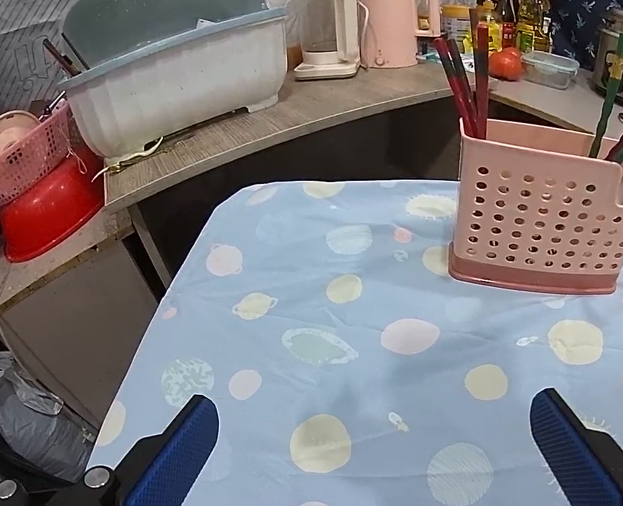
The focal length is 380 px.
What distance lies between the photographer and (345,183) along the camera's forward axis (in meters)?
0.471

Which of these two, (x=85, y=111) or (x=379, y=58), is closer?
(x=85, y=111)

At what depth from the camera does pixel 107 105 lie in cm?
50.5

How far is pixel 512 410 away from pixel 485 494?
71 mm

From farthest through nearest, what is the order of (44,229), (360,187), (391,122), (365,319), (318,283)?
1. (391,122)
2. (44,229)
3. (360,187)
4. (318,283)
5. (365,319)

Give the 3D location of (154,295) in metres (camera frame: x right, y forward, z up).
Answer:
(-0.298, 0.677, -0.074)

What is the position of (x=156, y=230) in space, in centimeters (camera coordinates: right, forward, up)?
(-27.2, 63.1, 4.3)

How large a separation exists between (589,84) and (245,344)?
114.0cm

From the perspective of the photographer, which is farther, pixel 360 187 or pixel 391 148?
pixel 391 148

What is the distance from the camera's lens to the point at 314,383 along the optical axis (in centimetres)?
29.6

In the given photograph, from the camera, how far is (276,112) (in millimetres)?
643

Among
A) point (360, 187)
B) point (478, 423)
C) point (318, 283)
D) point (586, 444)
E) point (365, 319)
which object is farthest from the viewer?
point (360, 187)

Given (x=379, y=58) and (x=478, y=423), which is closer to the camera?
(x=478, y=423)

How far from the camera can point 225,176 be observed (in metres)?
0.674

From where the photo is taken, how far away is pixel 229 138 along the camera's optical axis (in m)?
0.582

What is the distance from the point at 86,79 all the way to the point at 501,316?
62.5 centimetres

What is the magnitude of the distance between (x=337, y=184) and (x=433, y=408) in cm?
30.5

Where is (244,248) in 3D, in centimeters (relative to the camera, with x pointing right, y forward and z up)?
(-7.8, 43.9, 0.5)

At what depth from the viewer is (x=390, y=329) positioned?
1.053 feet

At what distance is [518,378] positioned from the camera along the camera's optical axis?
0.857 feet

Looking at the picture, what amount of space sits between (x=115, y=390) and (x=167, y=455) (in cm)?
78.7

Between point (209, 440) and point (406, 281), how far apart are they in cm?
28.7

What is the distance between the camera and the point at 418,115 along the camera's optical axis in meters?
0.955
